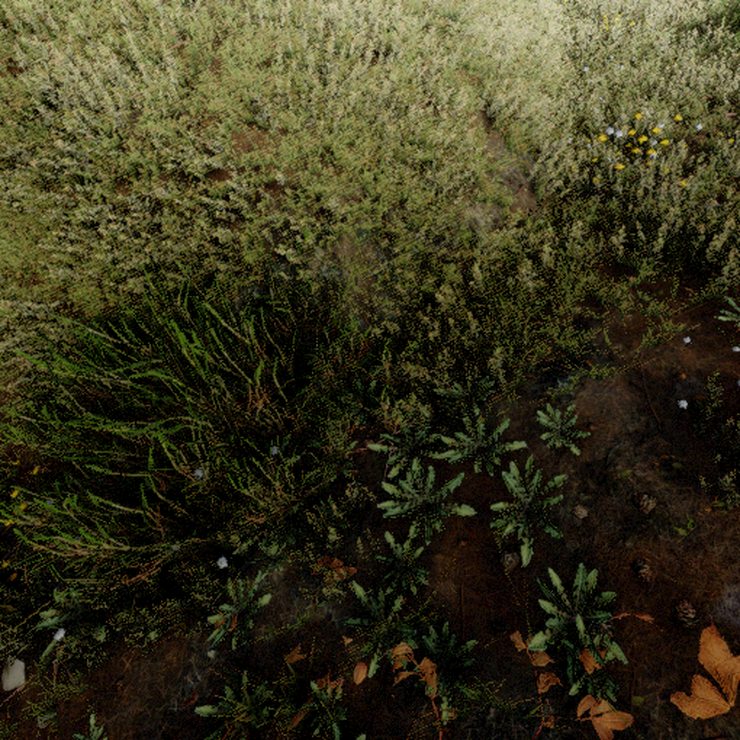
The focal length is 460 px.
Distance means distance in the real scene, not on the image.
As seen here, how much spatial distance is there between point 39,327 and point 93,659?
1.68m

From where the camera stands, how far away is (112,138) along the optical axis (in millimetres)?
2299

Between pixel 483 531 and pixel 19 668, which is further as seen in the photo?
pixel 19 668

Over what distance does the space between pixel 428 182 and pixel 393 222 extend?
1.17ft

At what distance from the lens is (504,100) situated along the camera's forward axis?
2648 millimetres

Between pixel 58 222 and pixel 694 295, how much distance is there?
3.12m

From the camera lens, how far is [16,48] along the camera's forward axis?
2330 millimetres

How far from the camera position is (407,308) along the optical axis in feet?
7.67

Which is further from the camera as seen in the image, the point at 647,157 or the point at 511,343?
the point at 647,157

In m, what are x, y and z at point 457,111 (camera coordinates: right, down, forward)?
(0.50, -1.46, 2.51)

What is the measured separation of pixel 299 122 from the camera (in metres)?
2.32

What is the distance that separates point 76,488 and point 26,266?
1.16 meters

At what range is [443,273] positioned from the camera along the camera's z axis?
2295 mm

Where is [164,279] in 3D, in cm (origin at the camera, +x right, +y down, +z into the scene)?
(-104, -47, 245)

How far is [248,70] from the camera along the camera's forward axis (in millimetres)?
2401

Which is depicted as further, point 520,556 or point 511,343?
point 511,343

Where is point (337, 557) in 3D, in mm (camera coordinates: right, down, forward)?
(-113, 700, 1795)

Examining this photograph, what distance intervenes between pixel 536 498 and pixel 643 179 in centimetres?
195

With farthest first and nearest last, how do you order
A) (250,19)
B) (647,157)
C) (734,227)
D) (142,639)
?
1. (647,157)
2. (250,19)
3. (734,227)
4. (142,639)

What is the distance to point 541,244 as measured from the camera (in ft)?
7.96

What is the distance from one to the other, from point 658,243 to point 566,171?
2.57ft

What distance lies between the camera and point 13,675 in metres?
1.91

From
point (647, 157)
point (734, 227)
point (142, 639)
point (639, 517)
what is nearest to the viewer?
point (639, 517)
